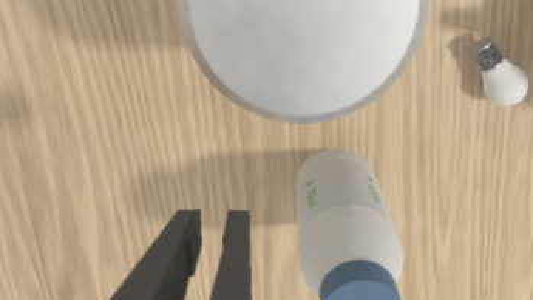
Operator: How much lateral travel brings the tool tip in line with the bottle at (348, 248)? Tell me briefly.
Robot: Maybe 1.8in to the right.
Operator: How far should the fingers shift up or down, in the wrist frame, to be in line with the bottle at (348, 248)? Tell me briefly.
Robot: Approximately 1.1in down.
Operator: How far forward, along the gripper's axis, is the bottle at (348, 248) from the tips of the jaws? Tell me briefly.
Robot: Something like 1.4in.
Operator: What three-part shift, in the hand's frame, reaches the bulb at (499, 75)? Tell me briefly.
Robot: To get to the bulb at (499, 75): 4.8in to the right, 0.9in up and 4.2in forward.
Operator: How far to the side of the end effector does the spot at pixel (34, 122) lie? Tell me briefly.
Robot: It's 4.3in to the left.
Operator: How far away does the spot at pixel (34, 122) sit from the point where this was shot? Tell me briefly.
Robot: Around 11.3in.
